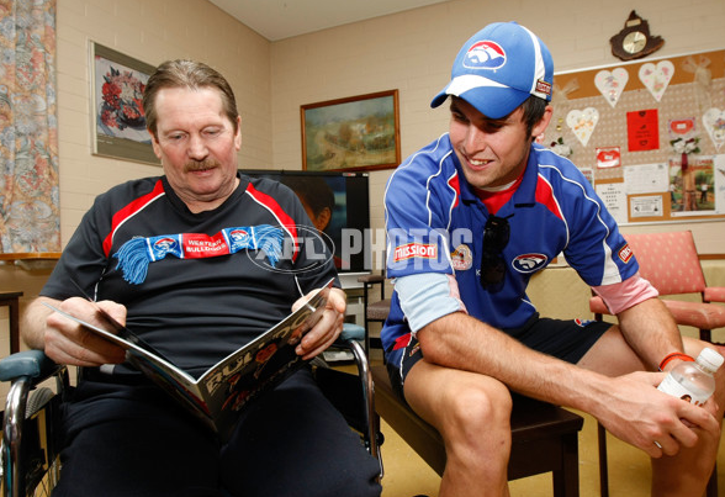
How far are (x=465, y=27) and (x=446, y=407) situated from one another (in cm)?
371

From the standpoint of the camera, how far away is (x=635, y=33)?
3348mm

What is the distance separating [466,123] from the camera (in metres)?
1.15

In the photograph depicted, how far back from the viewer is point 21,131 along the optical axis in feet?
7.85

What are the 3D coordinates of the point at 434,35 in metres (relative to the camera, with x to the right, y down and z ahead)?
(0.61, -1.81, 3.95)

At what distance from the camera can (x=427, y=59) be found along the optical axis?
3.98 metres

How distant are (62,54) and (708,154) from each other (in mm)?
4161

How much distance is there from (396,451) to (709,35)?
3.43m

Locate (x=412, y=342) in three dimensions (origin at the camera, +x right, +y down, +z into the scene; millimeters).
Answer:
(125, 235, 1165)

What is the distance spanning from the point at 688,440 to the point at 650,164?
121 inches

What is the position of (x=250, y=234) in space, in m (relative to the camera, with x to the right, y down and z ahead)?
(-0.28, -0.03, 1.15)

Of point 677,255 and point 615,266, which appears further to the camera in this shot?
point 677,255

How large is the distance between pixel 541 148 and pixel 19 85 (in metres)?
2.58

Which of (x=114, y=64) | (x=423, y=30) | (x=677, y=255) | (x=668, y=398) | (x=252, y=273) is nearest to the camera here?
(x=668, y=398)

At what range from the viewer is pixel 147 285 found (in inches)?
42.3

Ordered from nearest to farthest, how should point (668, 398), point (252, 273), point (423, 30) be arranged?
1. point (668, 398)
2. point (252, 273)
3. point (423, 30)

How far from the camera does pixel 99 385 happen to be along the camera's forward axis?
1031 millimetres

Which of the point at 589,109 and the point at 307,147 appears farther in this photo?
the point at 307,147

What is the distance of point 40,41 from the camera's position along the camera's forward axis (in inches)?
97.6

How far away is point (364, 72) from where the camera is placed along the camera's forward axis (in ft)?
13.8

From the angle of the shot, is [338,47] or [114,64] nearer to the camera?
[114,64]

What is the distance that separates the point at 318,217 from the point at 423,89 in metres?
1.46

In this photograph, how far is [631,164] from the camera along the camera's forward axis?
3370 mm
